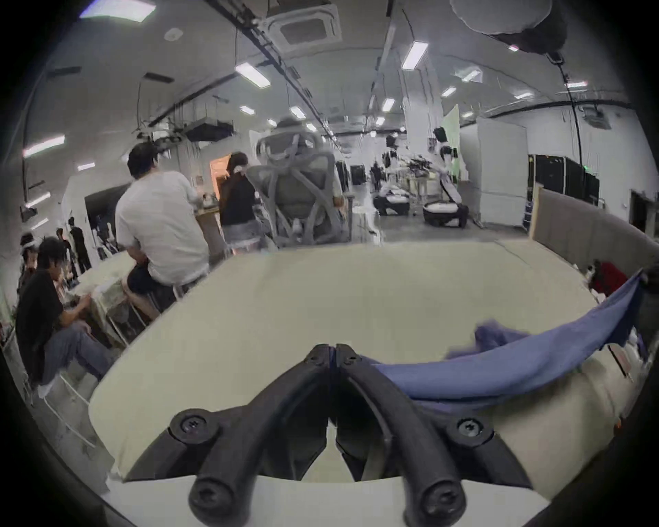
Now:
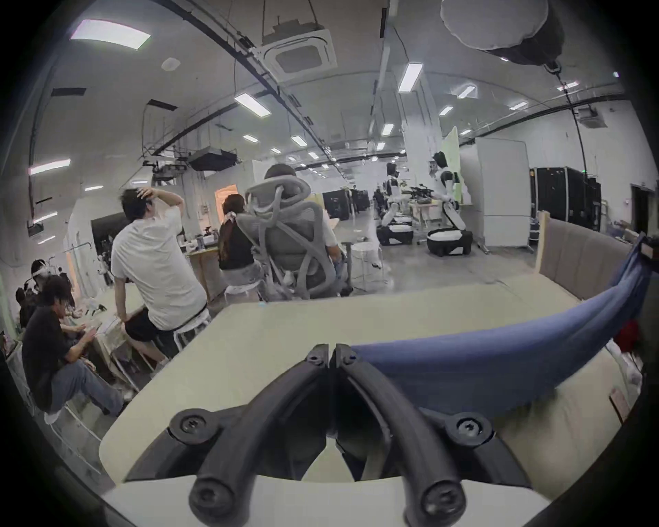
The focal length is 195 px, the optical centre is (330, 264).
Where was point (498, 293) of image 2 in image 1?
[494, 248]
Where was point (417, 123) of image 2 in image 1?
[418, 100]
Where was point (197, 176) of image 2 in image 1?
[192, 147]
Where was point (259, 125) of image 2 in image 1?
[257, 96]
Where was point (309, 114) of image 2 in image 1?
[309, 86]
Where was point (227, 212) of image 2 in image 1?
[232, 170]
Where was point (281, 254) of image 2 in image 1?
[288, 203]
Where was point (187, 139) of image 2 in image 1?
[183, 110]
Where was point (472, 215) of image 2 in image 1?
[469, 191]
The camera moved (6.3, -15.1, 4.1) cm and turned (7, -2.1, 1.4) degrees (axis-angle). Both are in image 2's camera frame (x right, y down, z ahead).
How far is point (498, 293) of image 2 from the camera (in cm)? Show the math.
Match in image 1: (494, 248)
Lens distortion: too large to triangulate
Depth: about 72.4 cm
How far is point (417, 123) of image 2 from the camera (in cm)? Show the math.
Match in image 1: (418, 100)
Lens distortion: too large to triangulate
Depth: about 426.6 cm
